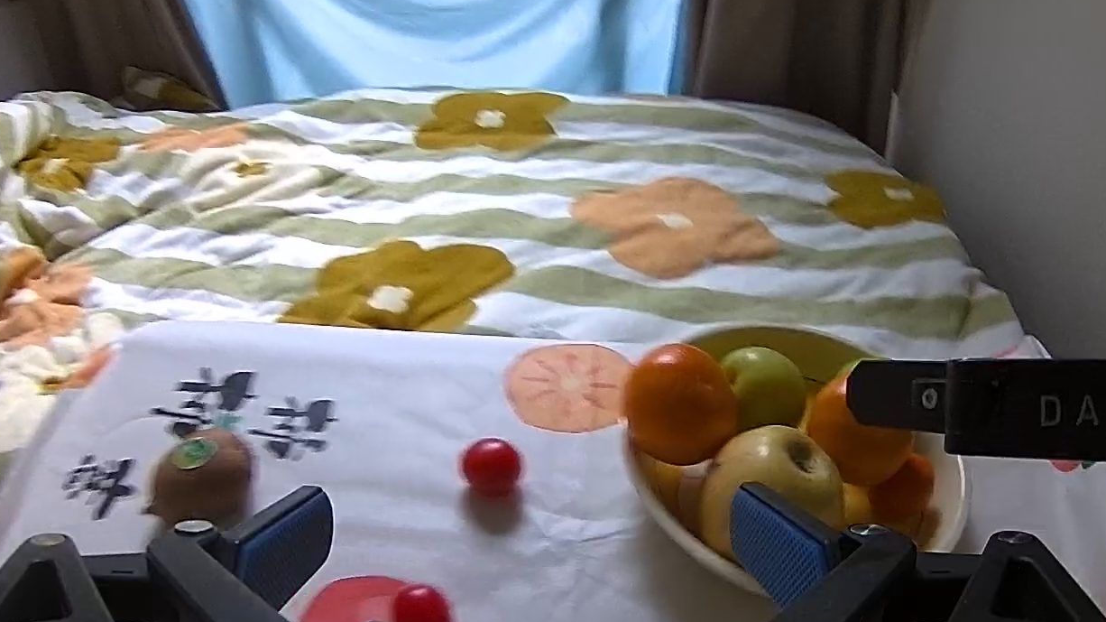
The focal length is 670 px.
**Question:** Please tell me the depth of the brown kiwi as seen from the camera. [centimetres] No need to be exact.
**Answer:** 32 cm

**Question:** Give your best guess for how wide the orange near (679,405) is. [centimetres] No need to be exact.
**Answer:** 5 cm

